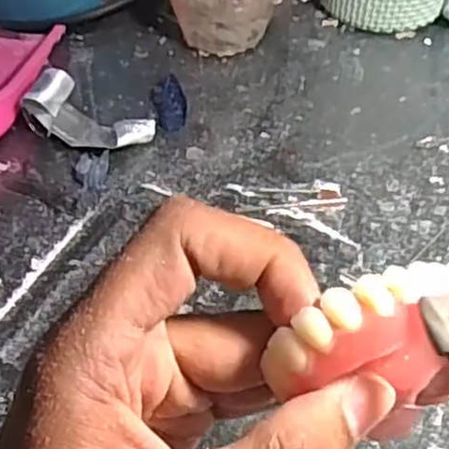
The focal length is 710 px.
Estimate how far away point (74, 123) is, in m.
0.392
